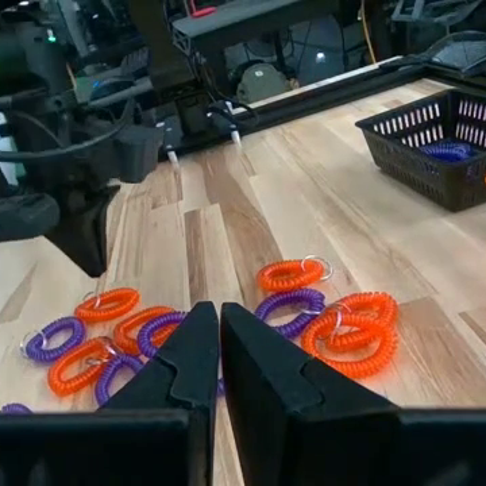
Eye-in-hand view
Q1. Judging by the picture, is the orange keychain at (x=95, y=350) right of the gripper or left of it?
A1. left

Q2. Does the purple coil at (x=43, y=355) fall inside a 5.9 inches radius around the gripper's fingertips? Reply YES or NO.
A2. NO

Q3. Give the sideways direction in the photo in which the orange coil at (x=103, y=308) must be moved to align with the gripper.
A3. right

